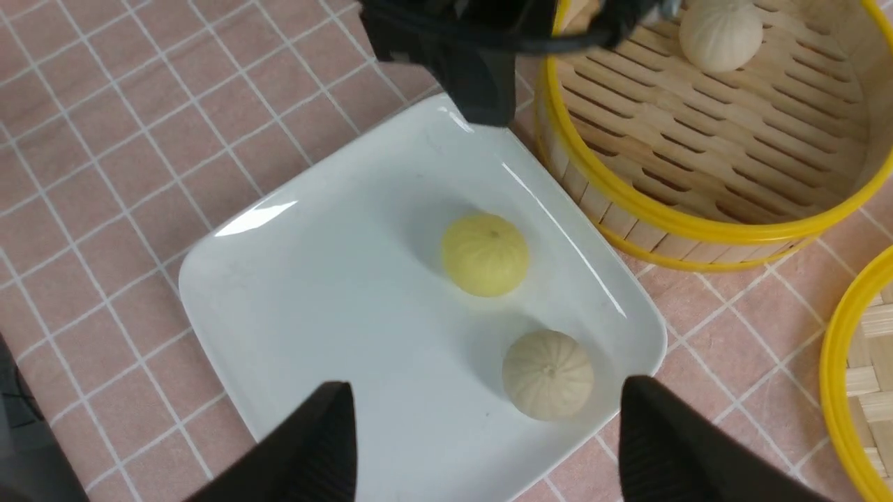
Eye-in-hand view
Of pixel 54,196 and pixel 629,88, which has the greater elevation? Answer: Pixel 629,88
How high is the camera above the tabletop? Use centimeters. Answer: Approx. 40.3cm
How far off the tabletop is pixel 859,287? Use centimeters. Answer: Approx. 1.6cm
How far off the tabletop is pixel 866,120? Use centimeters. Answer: Approx. 3.7cm
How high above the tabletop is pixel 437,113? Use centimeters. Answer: Approx. 1.5cm
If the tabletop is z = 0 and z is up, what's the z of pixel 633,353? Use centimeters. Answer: Approx. 1.6cm
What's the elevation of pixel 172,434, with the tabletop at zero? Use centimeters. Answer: Approx. 0.0cm
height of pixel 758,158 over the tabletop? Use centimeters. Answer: Approx. 2.5cm
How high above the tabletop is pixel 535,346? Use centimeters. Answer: Approx. 3.8cm
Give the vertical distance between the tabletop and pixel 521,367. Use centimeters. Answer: Approx. 3.9cm
